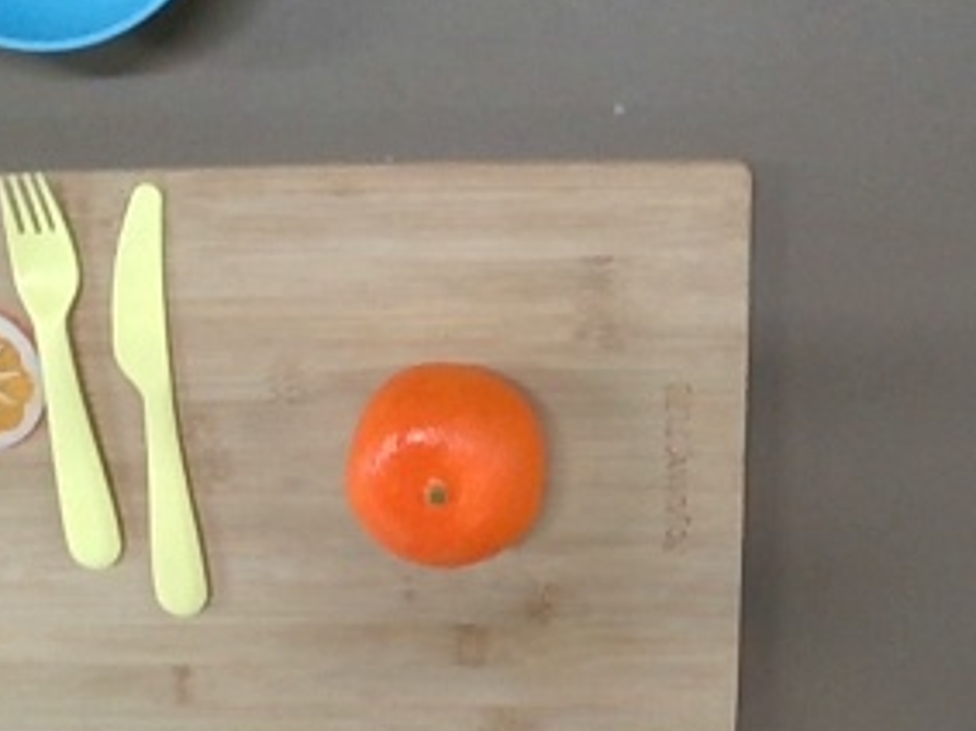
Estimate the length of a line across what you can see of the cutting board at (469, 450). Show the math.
Physical span ≈ 28.8 cm
Opposite edges: (19, 446), (743, 454)
Span in the image = √((743 − 19)² + (454 − 446)²) = 724 px
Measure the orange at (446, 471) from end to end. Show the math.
Physical span ≈ 7.4 cm
Opposite edges: (435, 562), (460, 364)
Span in the image = √((460 − 435)² + (562 − 364)²) = 200 px
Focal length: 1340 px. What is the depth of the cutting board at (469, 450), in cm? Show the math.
Distance from the camera = focal length × physical span ÷ span in the image = 1340 × 28.8 ÷ 724 = 53.3 cm
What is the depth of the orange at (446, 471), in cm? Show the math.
Distance from the camera = focal length × physical span ÷ span in the image = 1340 × 7.4 ÷ 200 = 49.6 cm
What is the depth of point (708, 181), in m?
0.497
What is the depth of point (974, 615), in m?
0.549
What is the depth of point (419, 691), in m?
0.557
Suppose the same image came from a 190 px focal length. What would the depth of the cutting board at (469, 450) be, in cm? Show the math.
Distance from the camera = focal length × physical span ÷ span in the image = 190 × 28.8 ÷ 724 = 7.6 cm
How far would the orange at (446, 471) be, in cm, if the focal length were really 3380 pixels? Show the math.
Distance from the camera = focal length × physical span ÷ span in the image = 3380 × 7.4 ÷ 200 = 125.1 cm
